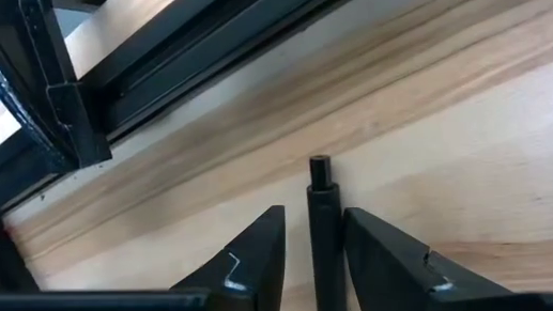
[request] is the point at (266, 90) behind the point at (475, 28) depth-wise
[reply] yep
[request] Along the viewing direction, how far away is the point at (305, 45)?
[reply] 96mm
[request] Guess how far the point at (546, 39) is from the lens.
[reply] 73mm
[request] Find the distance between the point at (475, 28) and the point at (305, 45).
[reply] 42mm
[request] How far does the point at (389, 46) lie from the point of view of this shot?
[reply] 87mm
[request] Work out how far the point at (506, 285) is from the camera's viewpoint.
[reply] 88mm
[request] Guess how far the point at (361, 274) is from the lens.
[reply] 91mm
